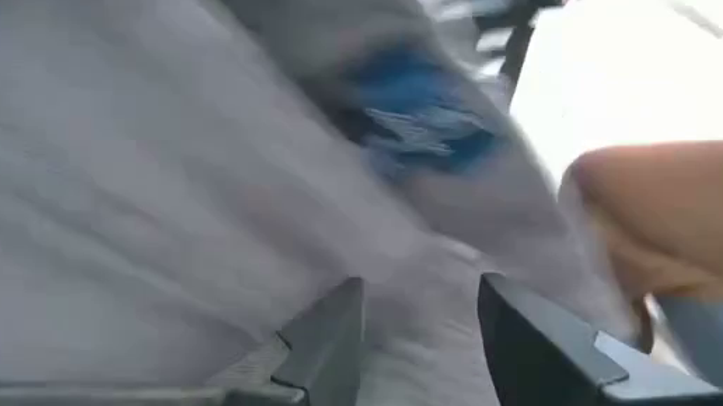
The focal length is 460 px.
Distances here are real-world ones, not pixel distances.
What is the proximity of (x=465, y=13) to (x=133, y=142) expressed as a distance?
1.776 feet

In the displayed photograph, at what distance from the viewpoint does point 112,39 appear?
151 mm

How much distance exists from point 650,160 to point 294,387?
27.14 inches

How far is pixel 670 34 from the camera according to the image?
6.586 ft

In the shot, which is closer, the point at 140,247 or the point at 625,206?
the point at 140,247

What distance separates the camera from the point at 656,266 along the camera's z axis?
58.5cm

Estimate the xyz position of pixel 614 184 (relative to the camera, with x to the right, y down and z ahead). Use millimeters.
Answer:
(358, -27, 620)

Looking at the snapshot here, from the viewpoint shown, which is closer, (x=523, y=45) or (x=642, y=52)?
(x=523, y=45)

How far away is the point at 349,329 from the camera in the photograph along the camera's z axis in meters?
0.08

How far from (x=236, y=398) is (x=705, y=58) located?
8.016 feet

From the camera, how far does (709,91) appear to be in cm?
169.5

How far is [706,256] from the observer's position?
0.55m

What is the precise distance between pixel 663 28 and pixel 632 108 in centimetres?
74.7

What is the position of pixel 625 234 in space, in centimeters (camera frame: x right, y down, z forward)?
(37.3, 4.5, 61.7)

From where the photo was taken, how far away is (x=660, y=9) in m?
2.18

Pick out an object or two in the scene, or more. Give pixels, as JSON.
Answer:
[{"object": "dark grey garment", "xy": [418, 381]}]

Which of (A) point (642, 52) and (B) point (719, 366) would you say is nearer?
(B) point (719, 366)

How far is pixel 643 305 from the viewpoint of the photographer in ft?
1.96
